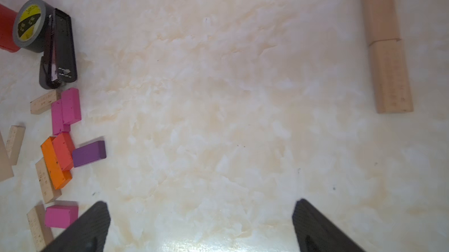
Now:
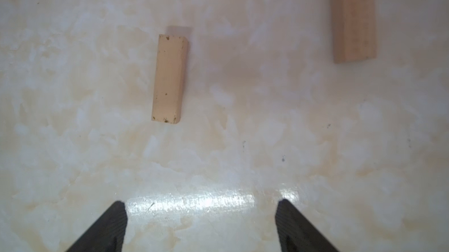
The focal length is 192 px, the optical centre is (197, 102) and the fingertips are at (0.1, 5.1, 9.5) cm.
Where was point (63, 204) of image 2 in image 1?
[150, 200]
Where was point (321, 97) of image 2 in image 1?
[367, 139]
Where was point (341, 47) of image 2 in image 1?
[381, 101]
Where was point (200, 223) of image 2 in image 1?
[258, 235]
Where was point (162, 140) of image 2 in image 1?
[231, 159]
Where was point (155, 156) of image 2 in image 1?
[225, 171]
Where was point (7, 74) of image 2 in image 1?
[130, 102]
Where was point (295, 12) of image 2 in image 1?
[341, 74]
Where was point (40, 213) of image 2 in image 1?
[133, 205]
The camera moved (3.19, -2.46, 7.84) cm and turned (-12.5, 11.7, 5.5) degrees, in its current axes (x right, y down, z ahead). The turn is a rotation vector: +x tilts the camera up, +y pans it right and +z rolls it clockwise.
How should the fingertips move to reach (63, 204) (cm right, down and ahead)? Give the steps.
Match in image 1: (150, 200)
Lens distortion: small
Corrected for the turn = (150, 200) rotated by (12.5, -11.7, -5.5) degrees = (120, 162)
Disparity in x = 120 - 63 = 57 px
Pixels from centre = 120 - 197 = -77 px
Depth = (focal length · move right - pixels from centre · move ahead) / disparity = (192 · 3.19 - (-77) · 7.84) / 57 = (612.48 - (-603.68)) / 57 = 1216.16 / 57 = 21.3 cm
Right of the camera ≈ -14.9 cm
Down from the camera ≈ 10.7 cm
From the fingertips = (right, down, depth) - fingertips = (-14.9, 10.7, 21.3) - (0.1, 5.1, 9.5) = (-15.0, 5.6, 11.8) cm
Would closing now pinch that exact spot? no
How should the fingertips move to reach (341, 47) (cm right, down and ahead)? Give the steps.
Match in image 1: (381, 101)
Lens distortion: small
Corrected for the turn = (381, 101) rotated by (12.5, -11.7, -5.5) degrees = (319, 48)
Disparity in x = 319 - 341 = -22 px
Pixels from centre = 319 - 197 = 122 px
Depth = (focal length · move right - pixels from centre · move ahead) / disparity = (192 · 3.19 - 122 · 7.84) / (-22) = (612.48 - 956.48) / (-22) = -344 / (-22) = 15.6 cm
Right of the camera ≈ 11.7 cm
Down from the camera ≈ -4.2 cm
From the fingertips = (right, down, depth) - fingertips = (11.7, -4.2, 15.6) - (0.1, 5.1, 9.5) = (11.6, -9.3, 6.1) cm
Would closing now pinch that exact spot? no
